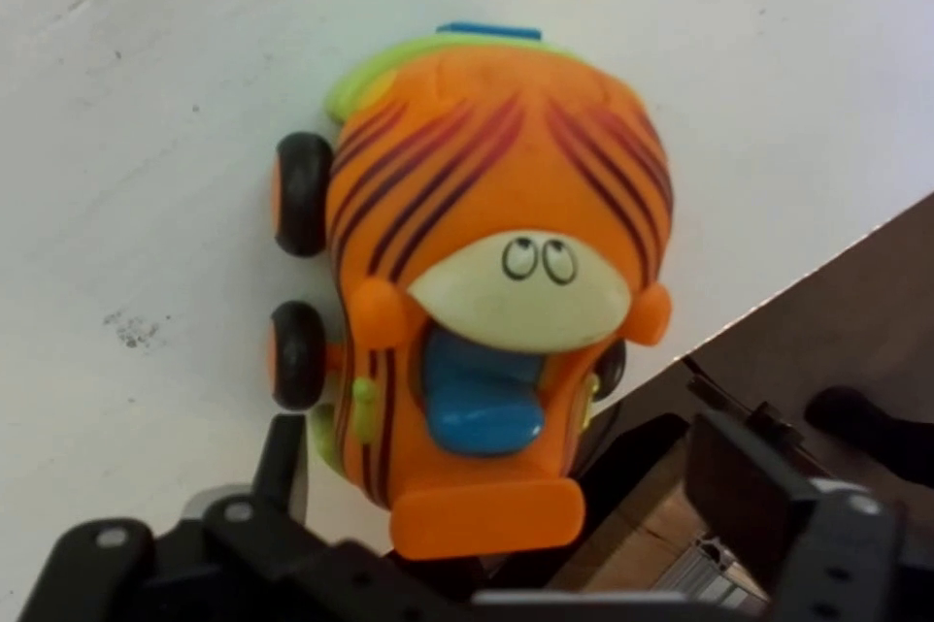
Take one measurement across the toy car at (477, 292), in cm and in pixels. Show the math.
Real size ≈ 7.4 cm
Edges: (337, 290), (668, 296)
Size in the image = √((668 − 337)² + (296 − 290)²) = 331 px
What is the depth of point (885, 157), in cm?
22.1
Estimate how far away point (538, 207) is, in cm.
14.2
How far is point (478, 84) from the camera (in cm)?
14.4
